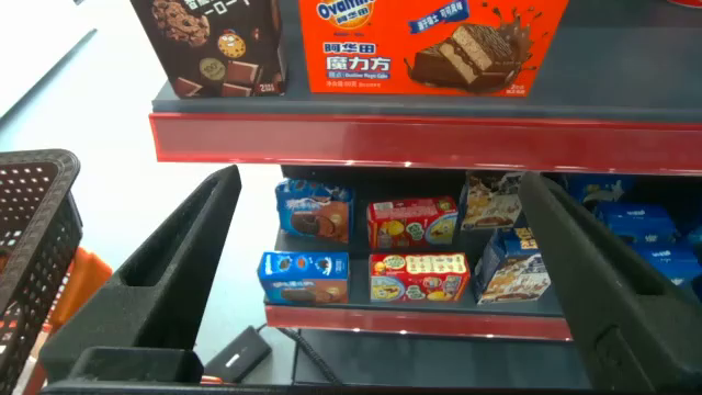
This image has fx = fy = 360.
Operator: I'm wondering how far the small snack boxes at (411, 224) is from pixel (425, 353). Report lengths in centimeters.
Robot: 48.6 cm
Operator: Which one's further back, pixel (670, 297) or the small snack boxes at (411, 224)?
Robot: The small snack boxes at (411, 224)
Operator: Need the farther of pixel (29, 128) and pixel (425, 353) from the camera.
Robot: Pixel (29, 128)
